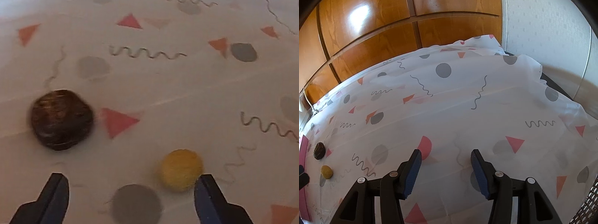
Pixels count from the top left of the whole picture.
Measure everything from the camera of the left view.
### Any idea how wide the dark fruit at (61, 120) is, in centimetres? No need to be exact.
4 centimetres

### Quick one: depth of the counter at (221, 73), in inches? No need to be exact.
9 inches

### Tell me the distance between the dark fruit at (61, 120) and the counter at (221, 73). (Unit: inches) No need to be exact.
6 inches

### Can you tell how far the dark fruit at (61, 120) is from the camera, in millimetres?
163 millimetres

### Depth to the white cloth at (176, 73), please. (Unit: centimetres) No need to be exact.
23 centimetres

